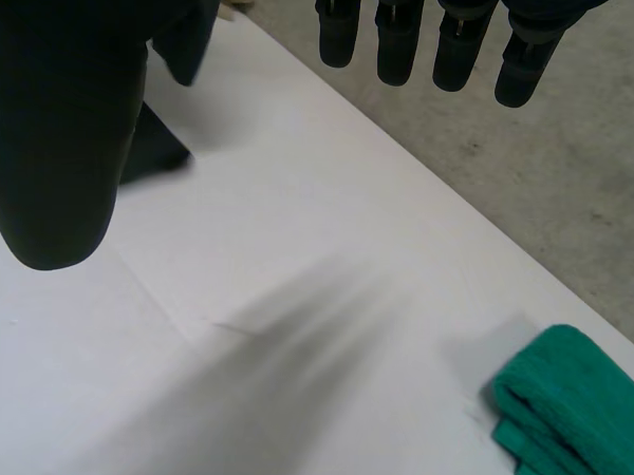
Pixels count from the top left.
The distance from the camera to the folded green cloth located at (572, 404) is 0.334 metres.
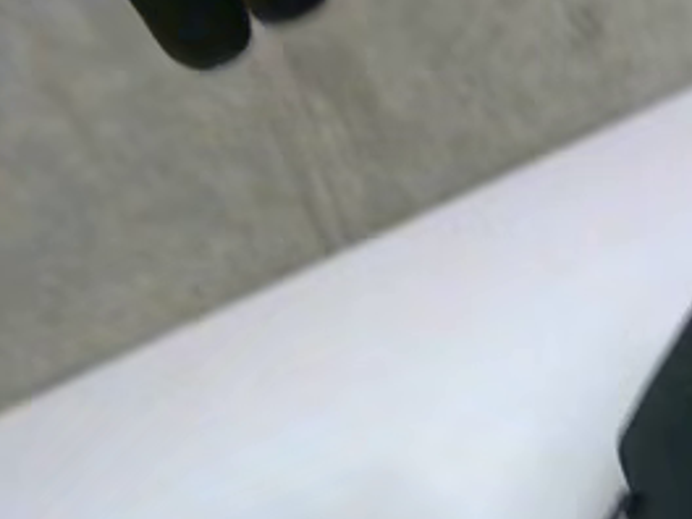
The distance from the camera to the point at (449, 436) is 0.399 metres.
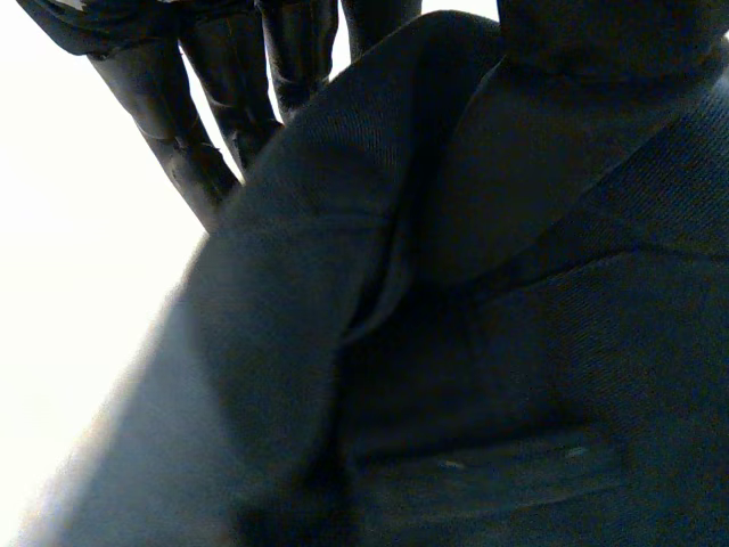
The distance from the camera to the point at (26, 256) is 0.532 metres.
